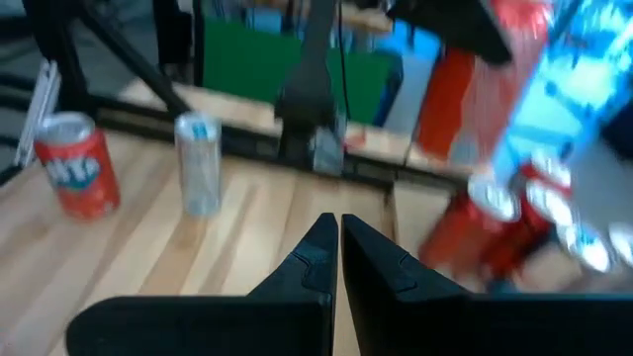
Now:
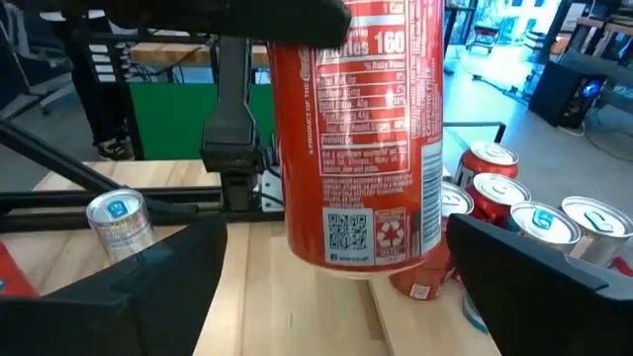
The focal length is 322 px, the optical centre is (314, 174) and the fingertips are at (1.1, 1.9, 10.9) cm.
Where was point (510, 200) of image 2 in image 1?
[558, 219]
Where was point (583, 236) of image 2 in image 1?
[621, 268]
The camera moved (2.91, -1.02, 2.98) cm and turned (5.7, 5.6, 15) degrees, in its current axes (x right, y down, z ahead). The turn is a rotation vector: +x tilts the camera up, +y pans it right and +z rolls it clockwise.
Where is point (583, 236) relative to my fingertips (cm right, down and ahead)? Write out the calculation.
Same point in image 1: (621, 268)
Lens distortion: small
Corrected for the turn = (621, 268) rotated by (-5.7, -5.6, -15) degrees = (588, 219)
Parallax in y = 219 - 236 = -17 px
Pixels from centre = 219 - 174 = 45 px
Depth = (focal length × move down - pixels from centre × move ahead) / parallax = (322 × (-1.02) - 45 × 2.98) / (-17) = (-328.44 - 134.1) / (-17) = -462.54 / (-17) = 27.2 cm
Right of the camera ≈ 23.1 cm
Down from the camera ≈ 5.3 cm
Offset = (right, down, depth) - fingertips = (23.1, 5.3, 27.2) - (1.1, 1.9, 10.9) = (22.0, 3.4, 16.3) cm
Between the fingers? no
